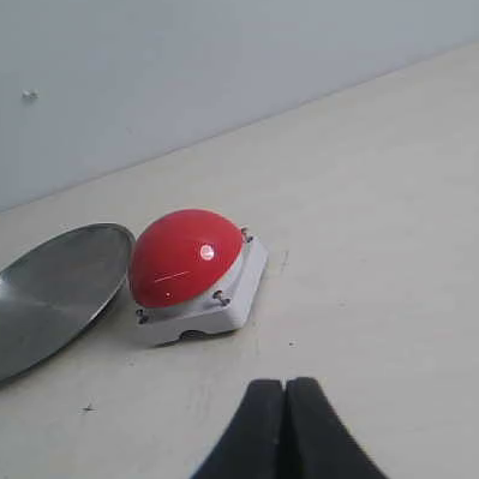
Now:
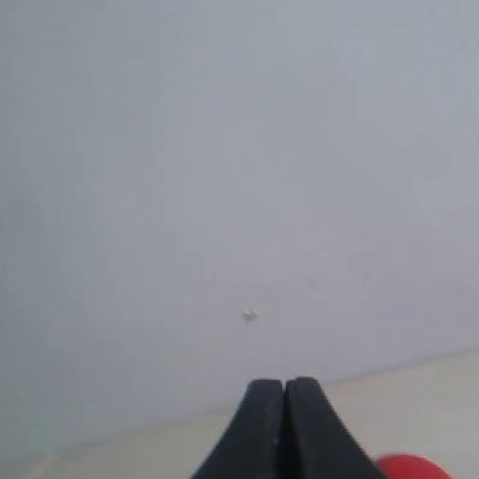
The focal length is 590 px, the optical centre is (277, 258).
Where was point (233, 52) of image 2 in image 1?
out of view
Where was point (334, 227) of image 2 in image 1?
out of view
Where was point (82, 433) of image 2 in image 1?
out of view
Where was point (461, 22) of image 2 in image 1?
out of view
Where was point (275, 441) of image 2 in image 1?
on the gripper
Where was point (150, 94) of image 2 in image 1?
out of view
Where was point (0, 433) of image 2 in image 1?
out of view
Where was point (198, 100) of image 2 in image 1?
out of view
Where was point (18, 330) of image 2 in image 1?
out of view
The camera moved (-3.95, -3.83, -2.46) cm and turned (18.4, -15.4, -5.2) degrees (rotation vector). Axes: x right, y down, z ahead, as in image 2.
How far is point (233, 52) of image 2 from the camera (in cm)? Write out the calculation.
In image 1: out of view, so can't triangulate
Depth: about 67.1 cm
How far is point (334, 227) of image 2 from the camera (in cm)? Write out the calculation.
In image 1: out of view, so can't triangulate
Depth: about 71.1 cm
